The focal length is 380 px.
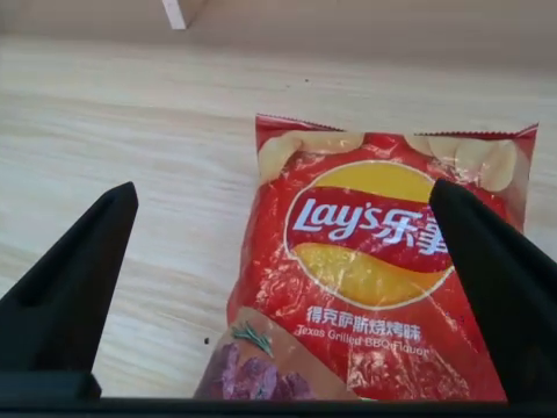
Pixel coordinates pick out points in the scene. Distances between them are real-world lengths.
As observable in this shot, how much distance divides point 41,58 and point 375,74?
325mm

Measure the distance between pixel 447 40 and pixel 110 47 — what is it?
0.30m

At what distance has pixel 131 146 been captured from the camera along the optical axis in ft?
0.90

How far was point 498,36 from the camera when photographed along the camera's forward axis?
0.916 ft

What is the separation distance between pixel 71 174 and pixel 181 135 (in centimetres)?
8.5

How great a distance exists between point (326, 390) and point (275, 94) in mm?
209

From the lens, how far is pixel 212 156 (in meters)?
0.26

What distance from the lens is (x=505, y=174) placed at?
7.30 inches

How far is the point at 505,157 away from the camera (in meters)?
0.19

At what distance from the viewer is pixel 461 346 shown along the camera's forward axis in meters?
0.14

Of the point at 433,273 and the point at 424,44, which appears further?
the point at 424,44

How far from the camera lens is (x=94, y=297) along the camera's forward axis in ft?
0.28

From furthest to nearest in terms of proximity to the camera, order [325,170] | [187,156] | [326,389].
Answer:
[187,156] > [325,170] > [326,389]

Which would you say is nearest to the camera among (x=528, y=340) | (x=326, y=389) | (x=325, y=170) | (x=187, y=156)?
(x=528, y=340)

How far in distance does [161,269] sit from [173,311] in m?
0.03

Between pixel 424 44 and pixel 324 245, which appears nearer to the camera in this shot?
pixel 324 245

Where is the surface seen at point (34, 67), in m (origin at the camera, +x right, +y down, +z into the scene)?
(-0.239, -0.138, 0.361)

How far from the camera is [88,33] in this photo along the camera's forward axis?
0.38 m

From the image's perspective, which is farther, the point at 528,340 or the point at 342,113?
the point at 342,113

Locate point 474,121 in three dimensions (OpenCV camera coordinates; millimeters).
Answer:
(123, -55, 245)

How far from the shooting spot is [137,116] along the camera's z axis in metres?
0.29

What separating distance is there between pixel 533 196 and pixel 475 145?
0.166ft

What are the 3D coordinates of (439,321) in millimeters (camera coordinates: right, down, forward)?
(61, 42, 147)
